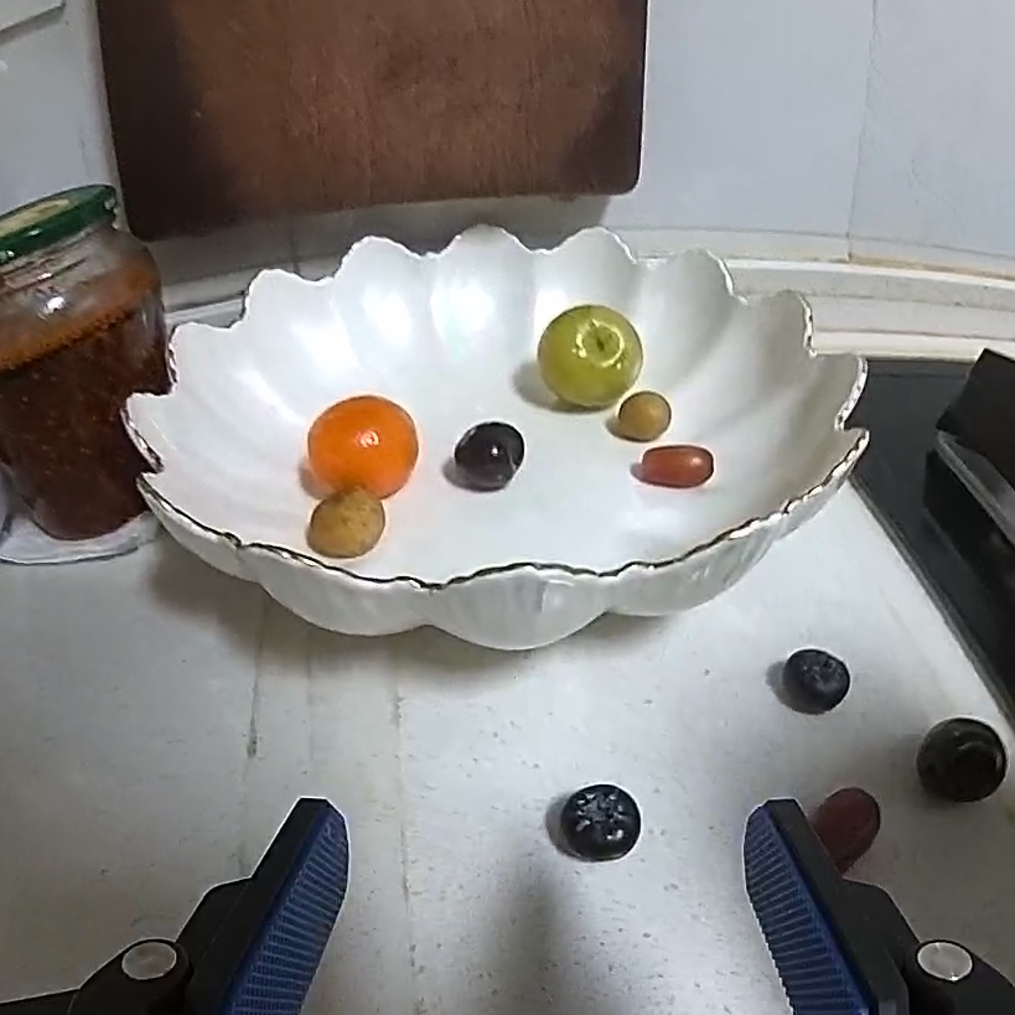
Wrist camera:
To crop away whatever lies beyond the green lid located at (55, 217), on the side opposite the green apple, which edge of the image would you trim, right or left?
left

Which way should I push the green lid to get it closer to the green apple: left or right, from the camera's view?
right

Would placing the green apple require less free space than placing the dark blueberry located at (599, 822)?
no

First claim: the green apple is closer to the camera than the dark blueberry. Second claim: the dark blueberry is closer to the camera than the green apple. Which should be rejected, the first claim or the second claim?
the first claim

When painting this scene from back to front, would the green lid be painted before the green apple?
no

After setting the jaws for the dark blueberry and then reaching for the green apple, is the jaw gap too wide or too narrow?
too narrow

